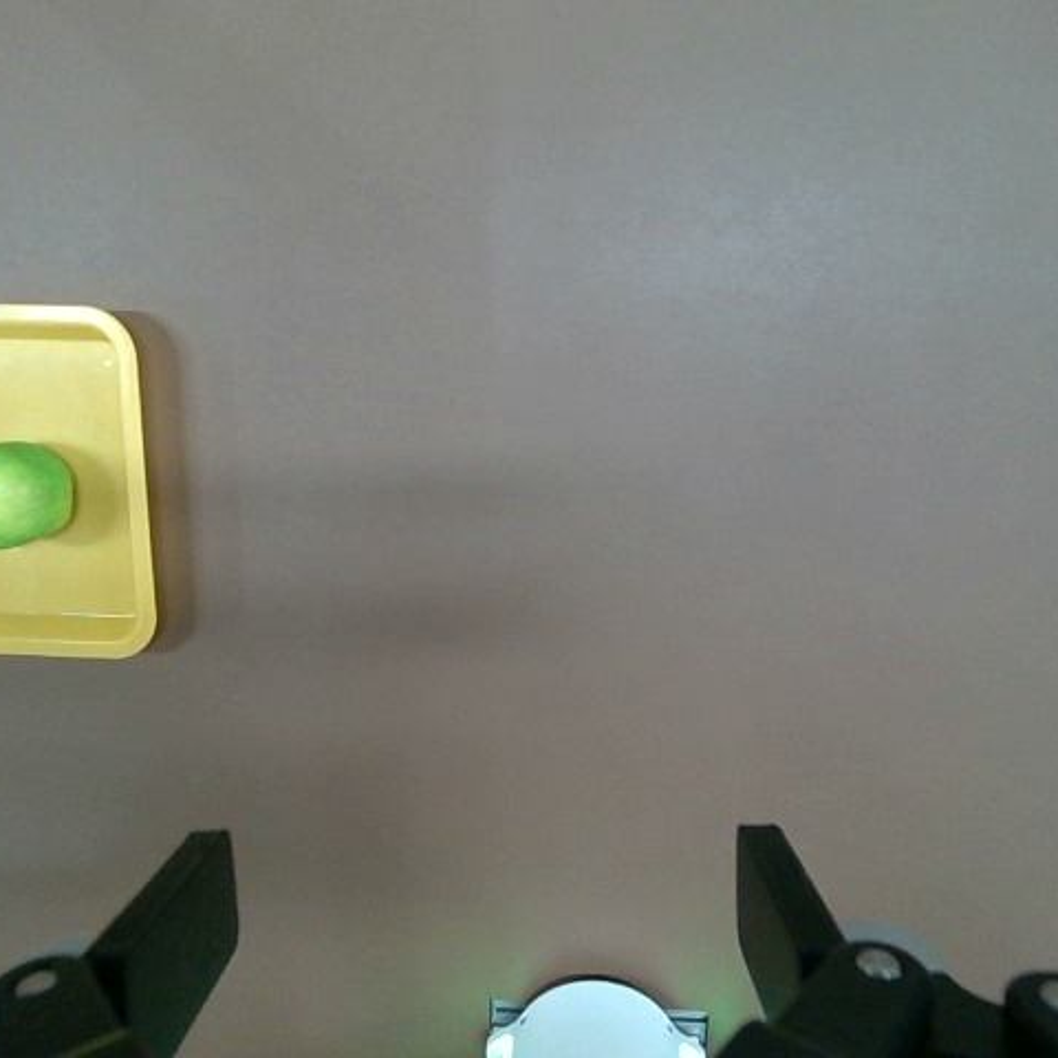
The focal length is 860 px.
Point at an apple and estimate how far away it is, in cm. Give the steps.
Position in the image: (5, 494)
Edge pixels: (6, 441), (6, 547)
Size in pixels = 547 - 441 = 106 px
True size ≈ 7.6 cm
Depth = focal length × true size / size in pixels = 860 × 7.6 / 106 = 61.7 cm
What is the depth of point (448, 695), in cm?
67.8
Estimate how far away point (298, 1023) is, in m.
0.76
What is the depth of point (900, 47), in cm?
55.4
